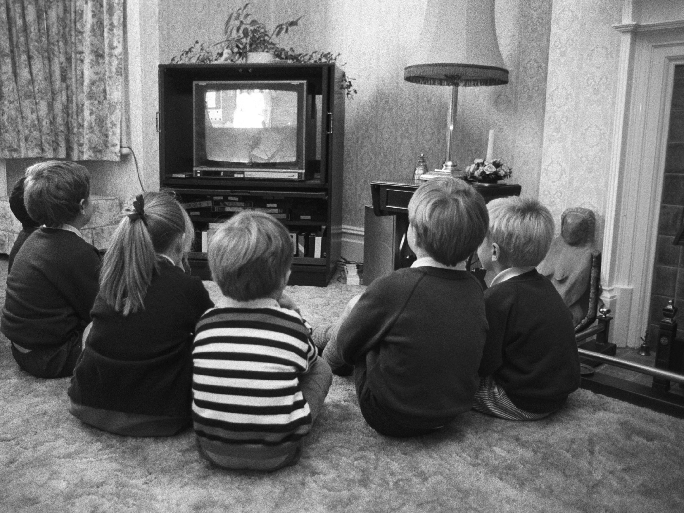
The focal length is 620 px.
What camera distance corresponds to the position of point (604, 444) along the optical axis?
1649 millimetres

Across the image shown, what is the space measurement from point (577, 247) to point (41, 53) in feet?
11.8

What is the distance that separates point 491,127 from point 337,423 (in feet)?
7.26

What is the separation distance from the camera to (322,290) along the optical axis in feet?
11.3

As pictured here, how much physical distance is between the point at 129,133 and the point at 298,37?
135cm

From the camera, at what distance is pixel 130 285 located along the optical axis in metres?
1.50

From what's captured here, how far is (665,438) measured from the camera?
5.58 feet

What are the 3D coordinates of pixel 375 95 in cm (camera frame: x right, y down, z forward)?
(21, -101, 392)

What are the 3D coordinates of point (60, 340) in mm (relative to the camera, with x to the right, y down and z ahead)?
(-899, 268, 1982)

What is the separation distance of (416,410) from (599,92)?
5.60 ft

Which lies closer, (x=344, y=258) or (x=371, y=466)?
(x=371, y=466)

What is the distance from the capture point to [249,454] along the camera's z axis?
56.0 inches

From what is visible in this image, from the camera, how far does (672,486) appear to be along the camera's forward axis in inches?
57.3

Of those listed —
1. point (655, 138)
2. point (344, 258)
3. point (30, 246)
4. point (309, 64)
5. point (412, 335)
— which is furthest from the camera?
point (344, 258)

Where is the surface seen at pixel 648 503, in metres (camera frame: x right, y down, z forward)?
(0.67, 0.54, 1.38)

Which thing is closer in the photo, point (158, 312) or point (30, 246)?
point (158, 312)

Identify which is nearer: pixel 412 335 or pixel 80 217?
pixel 412 335

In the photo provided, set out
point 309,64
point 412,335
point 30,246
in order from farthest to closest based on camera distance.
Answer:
point 309,64 > point 30,246 > point 412,335

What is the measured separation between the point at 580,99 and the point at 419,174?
3.24 feet

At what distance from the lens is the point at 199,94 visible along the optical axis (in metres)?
3.55

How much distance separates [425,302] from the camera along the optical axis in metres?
1.51

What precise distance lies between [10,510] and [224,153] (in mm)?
2596

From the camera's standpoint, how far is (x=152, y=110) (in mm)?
4191
